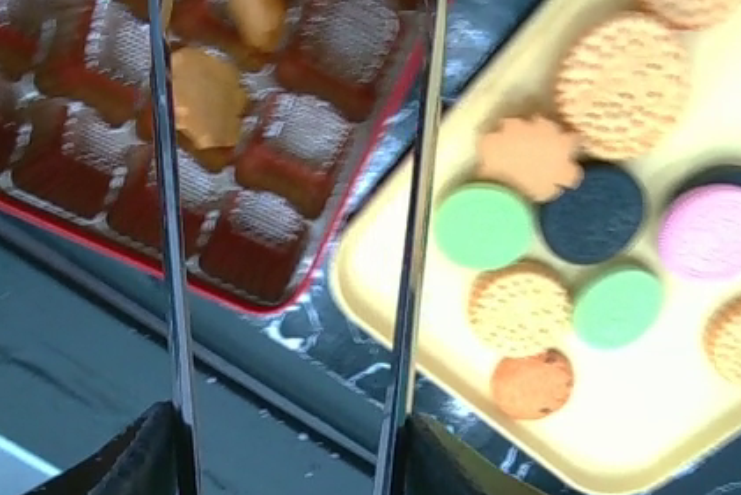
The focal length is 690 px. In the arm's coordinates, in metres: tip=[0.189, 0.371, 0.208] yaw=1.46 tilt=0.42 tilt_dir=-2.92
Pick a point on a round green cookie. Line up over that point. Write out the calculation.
Round green cookie: pixel (486, 222)
Going straight down, the gripper lands at: (355, 188)
Error right in the image: about 0.061 m
Error up in the image: about -0.011 m
Image right, in the arm's axes = (cos(yaw), sin(yaw)) = (cos(1.46), sin(1.46)) = (0.111, 0.994)
Image up, in the arm's axes = (-sin(yaw), cos(yaw)) = (-0.994, 0.111)
Move = error right * image right + error up * image up = 0.061 * (0.111, 0.994) + (-0.011) * (-0.994, 0.111) = (0.018, 0.059) m
Target = tip + move = (0.189, 0.371) + (0.018, 0.059) = (0.207, 0.430) m
Length of the move = sqrt(0.018^2 + 0.059^2) = 0.062 m
Lined up before the move (within 0.02 m)? 0.062 >= 0.02, so no
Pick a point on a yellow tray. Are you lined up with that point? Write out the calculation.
Yellow tray: pixel (650, 407)
Going straight down, the gripper lands at: (355, 188)
Error right in the image: about 0.157 m
Error up in the image: about -0.112 m
Image right, in the arm's axes = (cos(yaw), sin(yaw)) = (cos(1.46), sin(1.46)) = (0.111, 0.994)
Image up, in the arm's axes = (-sin(yaw), cos(yaw)) = (-0.994, 0.111)
Move = error right * image right + error up * image up = 0.157 * (0.111, 0.994) + (-0.112) * (-0.994, 0.111) = (0.129, 0.144) m
Target = tip + move = (0.189, 0.371) + (0.129, 0.144) = (0.318, 0.515) m
Length of the move = sqrt(0.129^2 + 0.144^2) = 0.193 m
Lined up (within 0.02 m)? 0.193 >= 0.02, so no
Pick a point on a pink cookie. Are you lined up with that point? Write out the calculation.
Pink cookie: pixel (717, 229)
Going straight down, the gripper lands at: (355, 188)
Error right in the image: about 0.156 m
Error up in the image: about -0.009 m
Image right, in the arm's axes = (cos(yaw), sin(yaw)) = (cos(1.46), sin(1.46)) = (0.111, 0.994)
Image up, in the arm's axes = (-sin(yaw), cos(yaw)) = (-0.994, 0.111)
Move = error right * image right + error up * image up = 0.156 * (0.111, 0.994) + (-0.009) * (-0.994, 0.111) = (0.026, 0.154) m
Target = tip + move = (0.189, 0.371) + (0.026, 0.154) = (0.215, 0.525) m
Length of the move = sqrt(0.026^2 + 0.154^2) = 0.156 m
Lined up (within 0.02 m)? 0.156 >= 0.02, so no
